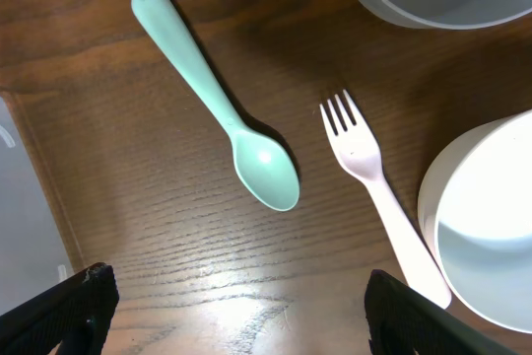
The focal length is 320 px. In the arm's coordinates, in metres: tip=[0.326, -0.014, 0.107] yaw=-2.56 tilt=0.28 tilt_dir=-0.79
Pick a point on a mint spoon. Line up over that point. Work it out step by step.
Mint spoon: pixel (264, 167)
Going straight down, the gripper lands at: (247, 200)
Offset right in the picture ≈ 0.010 m
Offset up in the picture ≈ 0.024 m
Picture right, in the arm's axes = (cos(yaw), sin(yaw)) = (cos(-2.56), sin(-2.56)) = (-0.836, -0.549)
Picture up, in the arm's axes = (-sin(yaw), cos(yaw)) = (0.549, -0.836)
Move = offset right · picture right + offset up · picture up = 0.010 · (-0.836, -0.549) + 0.024 · (0.549, -0.836) = (0.005, -0.026) m
Goal = tip + move = (0.326, -0.014) + (0.005, -0.026) = (0.331, -0.040) m
Distance to move = √(0.005² + (-0.026)²) = 0.026 m
Lined up before moving (within 0.02 m)? 0.026 ≥ 0.02, so no
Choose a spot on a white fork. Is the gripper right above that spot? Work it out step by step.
White fork: pixel (354, 143)
Going straight down, the gripper lands at: (247, 200)
Offset right in the picture ≈ 0.065 m
Offset up in the picture ≈ 0.039 m
Picture right, in the arm's axes = (cos(yaw), sin(yaw)) = (cos(-2.56), sin(-2.56)) = (-0.836, -0.549)
Picture up, in the arm's axes = (-sin(yaw), cos(yaw)) = (0.549, -0.836)
Move = offset right · picture right + offset up · picture up = 0.065 · (-0.836, -0.549) + 0.039 · (0.549, -0.836) = (-0.033, -0.068) m
Goal = tip + move = (0.326, -0.014) + (-0.033, -0.068) = (0.293, -0.082) m
Distance to move = √((-0.033)² + (-0.068)²) = 0.076 m
Lined up (within 0.02 m)? 0.076 ≥ 0.02, so no
